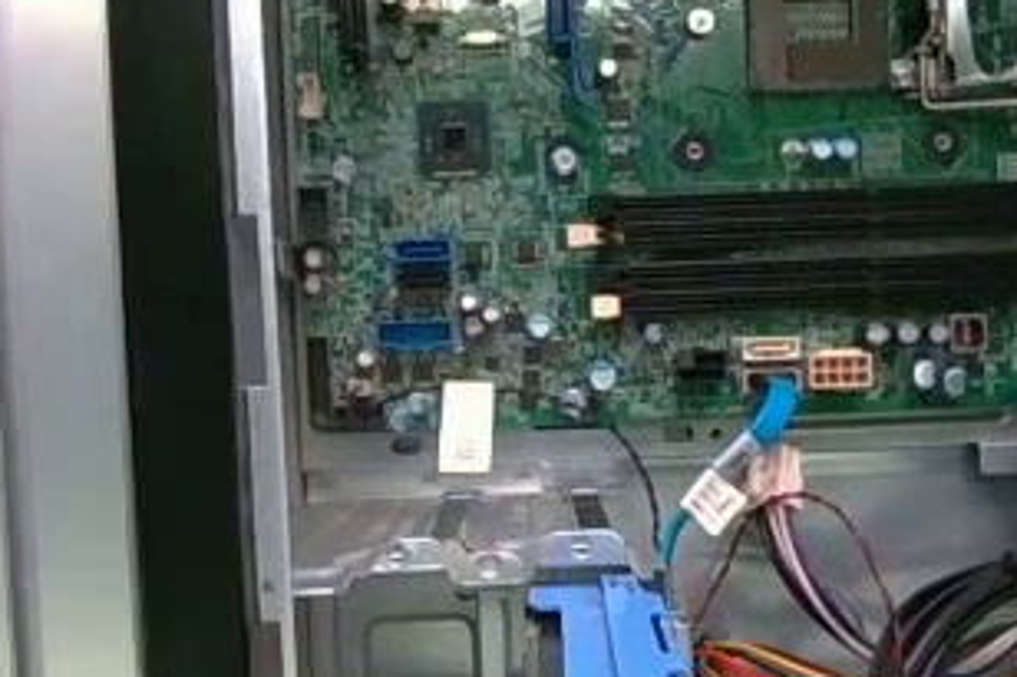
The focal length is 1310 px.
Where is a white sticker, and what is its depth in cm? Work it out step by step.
Position in the image: (467, 401)
Opposite edges: (467, 381), (467, 473)
Apparent size = 473 - 381 = 92 px
Physical size ≈ 2.4 cm
Distance from the camera = focal length * physical size / apparent size = 1310 * 2.4 / 92 = 34.2 cm
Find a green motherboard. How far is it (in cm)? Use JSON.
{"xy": [629, 170], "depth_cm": 38.9}
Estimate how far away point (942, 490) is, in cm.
40.7
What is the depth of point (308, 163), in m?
0.39
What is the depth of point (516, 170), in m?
0.39
